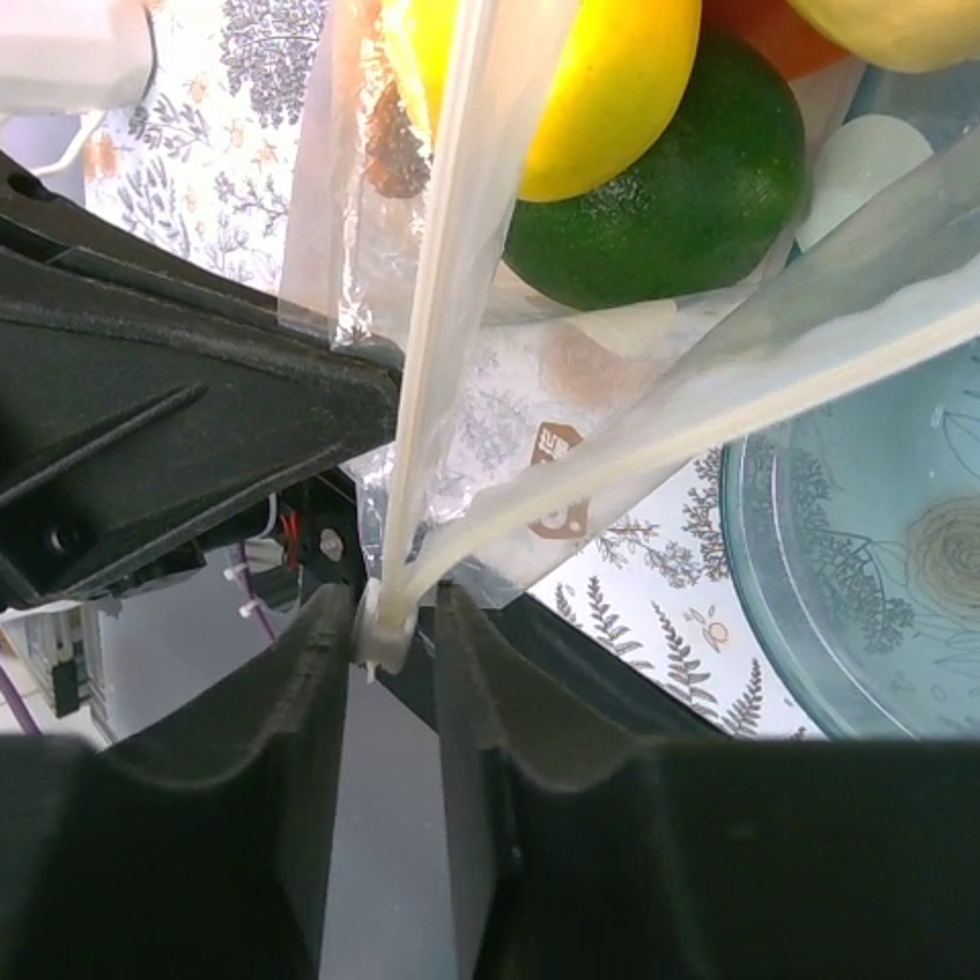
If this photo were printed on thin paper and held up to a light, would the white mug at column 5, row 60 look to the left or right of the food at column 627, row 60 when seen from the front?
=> Left
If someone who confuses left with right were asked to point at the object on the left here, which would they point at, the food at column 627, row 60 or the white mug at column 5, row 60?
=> The food
